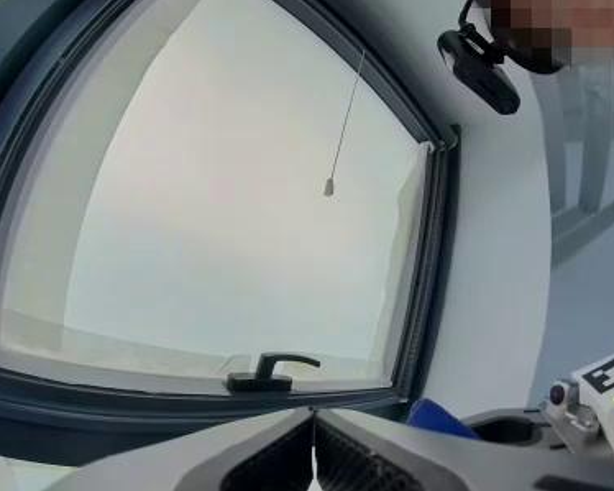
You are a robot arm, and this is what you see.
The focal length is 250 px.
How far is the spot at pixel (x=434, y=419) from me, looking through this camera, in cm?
about 14.3cm

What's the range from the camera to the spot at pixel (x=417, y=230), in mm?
about 673mm

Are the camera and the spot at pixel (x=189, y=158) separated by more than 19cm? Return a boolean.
true

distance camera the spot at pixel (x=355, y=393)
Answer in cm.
about 45.7cm

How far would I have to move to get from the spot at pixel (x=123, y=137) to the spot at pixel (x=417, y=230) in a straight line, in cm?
about 68.5cm

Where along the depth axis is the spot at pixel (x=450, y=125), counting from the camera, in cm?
about 75.0cm

